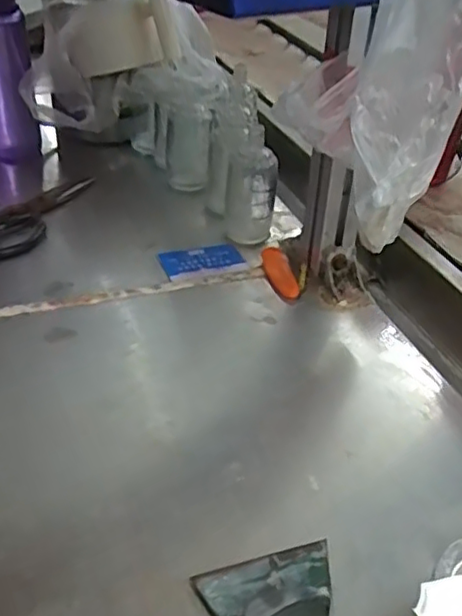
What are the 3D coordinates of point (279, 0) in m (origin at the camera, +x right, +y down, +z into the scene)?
(0.033, -0.208, 0.428)

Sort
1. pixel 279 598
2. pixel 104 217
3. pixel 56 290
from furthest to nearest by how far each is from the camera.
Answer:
1. pixel 104 217
2. pixel 56 290
3. pixel 279 598

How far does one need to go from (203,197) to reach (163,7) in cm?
23.2

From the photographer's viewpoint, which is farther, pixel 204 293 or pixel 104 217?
pixel 104 217

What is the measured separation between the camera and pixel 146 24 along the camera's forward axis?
0.780 meters

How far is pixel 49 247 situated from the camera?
25.79 inches

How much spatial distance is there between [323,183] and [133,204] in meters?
0.259

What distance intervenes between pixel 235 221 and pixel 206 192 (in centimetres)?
8.6

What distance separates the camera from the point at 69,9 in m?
0.762

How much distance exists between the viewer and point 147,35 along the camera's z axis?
0.795 meters

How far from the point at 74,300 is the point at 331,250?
24.8cm

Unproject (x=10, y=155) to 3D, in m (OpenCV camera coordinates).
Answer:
(-0.281, -0.195, 0.825)

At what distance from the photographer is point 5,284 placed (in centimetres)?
59.5

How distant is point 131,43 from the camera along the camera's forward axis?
789mm

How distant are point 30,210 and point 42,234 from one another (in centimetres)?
5.4

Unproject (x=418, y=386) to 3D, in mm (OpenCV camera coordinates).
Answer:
(160, 66, 531)

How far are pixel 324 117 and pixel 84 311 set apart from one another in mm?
278

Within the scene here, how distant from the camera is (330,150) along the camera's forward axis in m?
0.486

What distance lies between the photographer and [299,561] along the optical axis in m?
0.383

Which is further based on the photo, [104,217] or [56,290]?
[104,217]

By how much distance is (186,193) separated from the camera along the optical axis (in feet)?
2.572

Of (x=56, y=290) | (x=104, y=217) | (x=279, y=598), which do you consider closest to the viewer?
(x=279, y=598)

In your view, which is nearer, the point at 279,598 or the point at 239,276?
the point at 279,598
